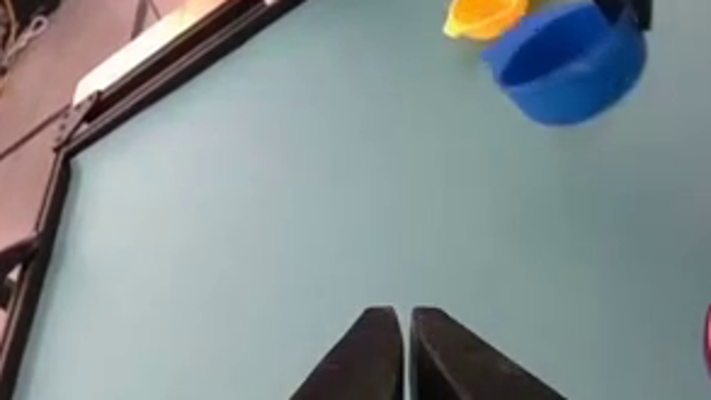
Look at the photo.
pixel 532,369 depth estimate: 36.4 centimetres
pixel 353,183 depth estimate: 52.4 centimetres
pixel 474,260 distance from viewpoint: 42.4 centimetres
